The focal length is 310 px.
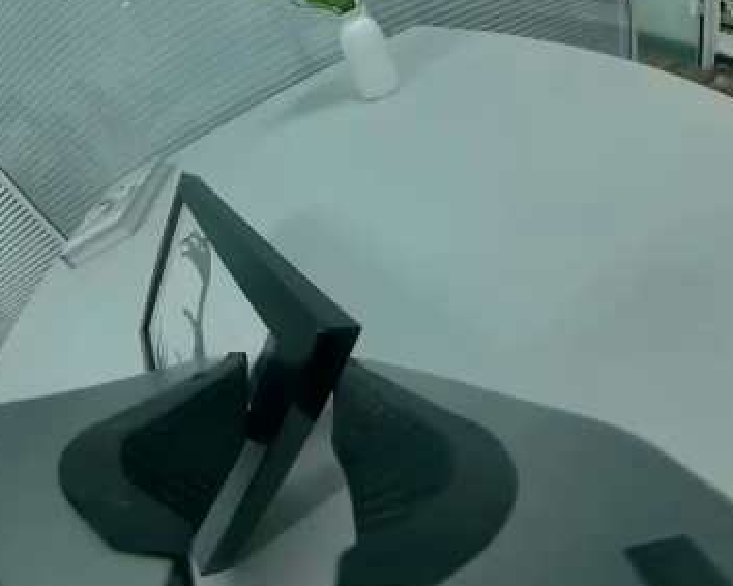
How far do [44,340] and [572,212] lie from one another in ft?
1.943

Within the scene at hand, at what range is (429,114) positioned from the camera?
1.021ft

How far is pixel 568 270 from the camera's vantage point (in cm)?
17.0

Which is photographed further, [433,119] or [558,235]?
[433,119]

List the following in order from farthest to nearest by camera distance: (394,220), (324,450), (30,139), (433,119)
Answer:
1. (30,139)
2. (433,119)
3. (394,220)
4. (324,450)

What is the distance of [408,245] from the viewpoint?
0.723 feet

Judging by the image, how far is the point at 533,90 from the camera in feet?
0.903

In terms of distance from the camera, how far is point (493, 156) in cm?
24.2

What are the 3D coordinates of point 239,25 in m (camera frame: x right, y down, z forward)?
(-0.254, -0.573, 0.473)

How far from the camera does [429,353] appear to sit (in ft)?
0.567

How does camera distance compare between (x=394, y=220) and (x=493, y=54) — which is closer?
(x=394, y=220)

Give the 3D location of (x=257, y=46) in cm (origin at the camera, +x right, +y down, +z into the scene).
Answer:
(-22.3, -54.4, 52.2)

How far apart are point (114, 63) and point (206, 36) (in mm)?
232

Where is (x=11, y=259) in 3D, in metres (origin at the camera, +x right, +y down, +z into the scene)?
(-1.193, -0.022, 0.651)

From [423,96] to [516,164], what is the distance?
18.9 cm

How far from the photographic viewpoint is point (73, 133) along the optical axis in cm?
48.8

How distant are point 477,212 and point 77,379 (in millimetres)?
393

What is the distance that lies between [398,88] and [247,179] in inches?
9.85

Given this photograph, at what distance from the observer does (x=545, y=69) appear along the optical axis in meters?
0.289

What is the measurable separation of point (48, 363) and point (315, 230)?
0.370m

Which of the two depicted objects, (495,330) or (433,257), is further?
(433,257)

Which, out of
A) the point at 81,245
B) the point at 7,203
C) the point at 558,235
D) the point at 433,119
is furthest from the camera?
the point at 7,203

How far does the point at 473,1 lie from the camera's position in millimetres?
591
